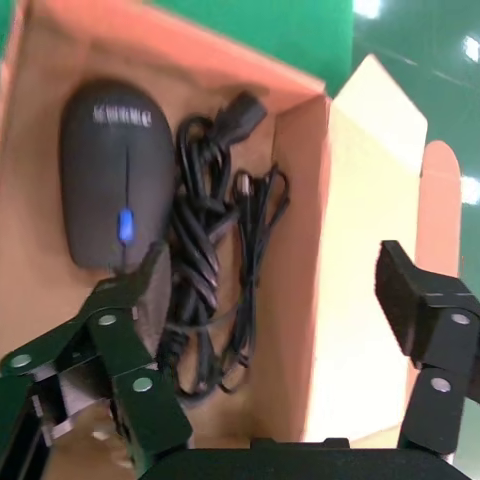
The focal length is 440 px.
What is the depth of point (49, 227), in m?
0.23
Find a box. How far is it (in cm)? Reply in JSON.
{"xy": [306, 409], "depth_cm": 27.4}
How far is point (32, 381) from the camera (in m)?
0.09
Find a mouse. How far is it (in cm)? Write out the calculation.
Location: (117, 150)
Opposite edges: (60, 176), (176, 176)
Span in the image = 176 - 60 = 116 px
Physical span ~ 6.1 cm
Distance from the camera = focal length * physical span / span in the image = 440 * 6.1 / 116 = 23.1 cm
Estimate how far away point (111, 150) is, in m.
0.23
